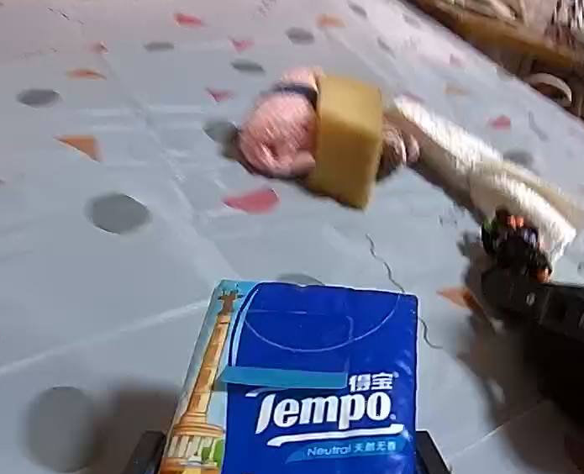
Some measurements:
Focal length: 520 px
Which has the lower depth value, the spot at pixel (150, 346) or the spot at pixel (543, 21)? The spot at pixel (150, 346)
Given the spot at pixel (83, 152) and the spot at pixel (102, 38), return the one closer to the camera. The spot at pixel (83, 152)
depth of the spot at pixel (500, 140) About 49.1 cm
Is the spot at pixel (560, 34) nearer than 89 cm to the camera or not? Return a boolean. False
Range to the spot at pixel (192, 220)? About 27.0 cm
Compute the norm of the vector from the spot at pixel (543, 21) to the spot at pixel (102, 38). About 156.9 cm
distance from the spot at pixel (560, 34) to the spot at pixel (150, 346)? About 182.6 cm
